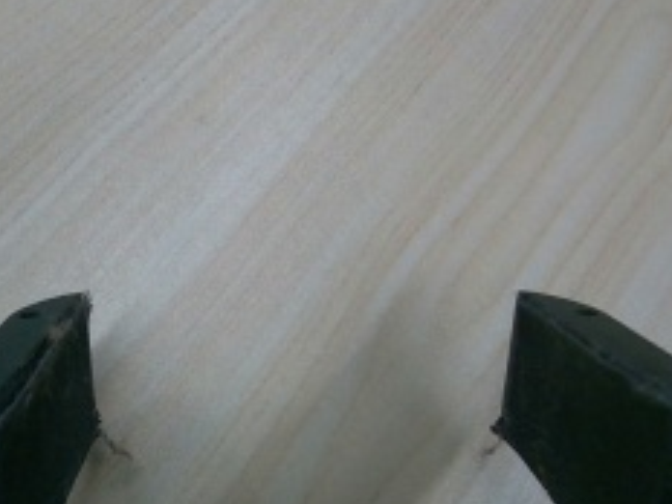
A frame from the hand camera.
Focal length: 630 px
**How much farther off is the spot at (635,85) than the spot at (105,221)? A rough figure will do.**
4 centimeters

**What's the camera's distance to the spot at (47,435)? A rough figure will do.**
7 centimeters

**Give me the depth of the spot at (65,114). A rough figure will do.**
12 centimeters

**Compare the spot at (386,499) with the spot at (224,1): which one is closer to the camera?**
the spot at (386,499)

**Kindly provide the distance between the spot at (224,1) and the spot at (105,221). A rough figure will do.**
6 centimeters

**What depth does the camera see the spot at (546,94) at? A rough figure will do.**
15 centimeters

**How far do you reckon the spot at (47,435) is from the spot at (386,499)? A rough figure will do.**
6 centimeters

